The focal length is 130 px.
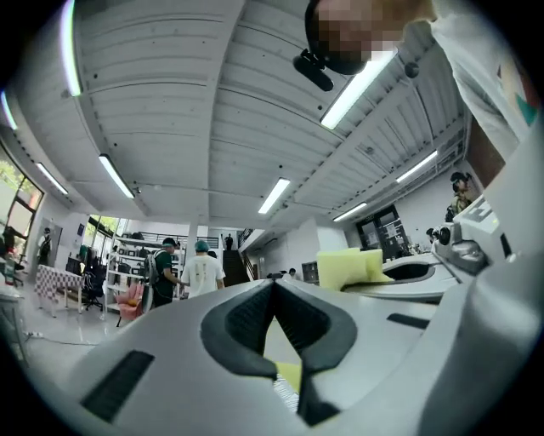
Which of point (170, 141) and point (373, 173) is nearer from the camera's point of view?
point (170, 141)

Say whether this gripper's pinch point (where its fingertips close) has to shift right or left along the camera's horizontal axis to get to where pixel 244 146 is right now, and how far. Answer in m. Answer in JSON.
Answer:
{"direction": "left", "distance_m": 0.424}

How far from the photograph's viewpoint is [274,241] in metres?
5.803

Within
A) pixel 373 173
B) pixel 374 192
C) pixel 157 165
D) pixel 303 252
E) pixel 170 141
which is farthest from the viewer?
pixel 303 252

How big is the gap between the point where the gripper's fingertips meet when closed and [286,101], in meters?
1.842

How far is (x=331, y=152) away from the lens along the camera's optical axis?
201.2cm

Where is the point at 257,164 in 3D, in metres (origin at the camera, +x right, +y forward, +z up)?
(-0.244, 2.163, 0.932)

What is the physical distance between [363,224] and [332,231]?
1.679 metres

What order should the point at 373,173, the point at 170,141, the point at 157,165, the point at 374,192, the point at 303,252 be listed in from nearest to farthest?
the point at 170,141
the point at 157,165
the point at 373,173
the point at 374,192
the point at 303,252

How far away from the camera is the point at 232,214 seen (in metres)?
3.762

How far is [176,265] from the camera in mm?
2488

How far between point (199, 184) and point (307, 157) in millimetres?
2175

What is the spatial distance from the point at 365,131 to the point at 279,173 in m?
1.649

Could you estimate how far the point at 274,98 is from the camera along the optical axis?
118.7 centimetres

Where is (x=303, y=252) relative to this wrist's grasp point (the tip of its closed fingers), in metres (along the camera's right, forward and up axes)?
(1.084, 4.232, -1.171)

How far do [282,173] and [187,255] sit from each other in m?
3.183

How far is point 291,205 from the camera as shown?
325.0 cm

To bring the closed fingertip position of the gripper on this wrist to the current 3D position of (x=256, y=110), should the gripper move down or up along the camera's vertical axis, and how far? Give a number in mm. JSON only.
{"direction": "up", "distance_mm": 1377}

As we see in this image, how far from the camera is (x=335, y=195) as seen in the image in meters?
3.348

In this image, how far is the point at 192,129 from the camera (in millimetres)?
1389

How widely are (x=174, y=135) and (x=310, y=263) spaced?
4548mm

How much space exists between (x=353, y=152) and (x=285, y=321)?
9.023 ft

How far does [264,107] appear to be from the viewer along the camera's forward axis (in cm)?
128.5

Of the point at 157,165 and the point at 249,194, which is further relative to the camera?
the point at 249,194

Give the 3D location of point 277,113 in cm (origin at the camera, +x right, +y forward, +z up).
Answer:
(7.2, 137.1, 132.0)

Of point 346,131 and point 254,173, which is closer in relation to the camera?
point 346,131

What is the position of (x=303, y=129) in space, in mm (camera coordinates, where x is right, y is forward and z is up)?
(459, 1604, 1257)
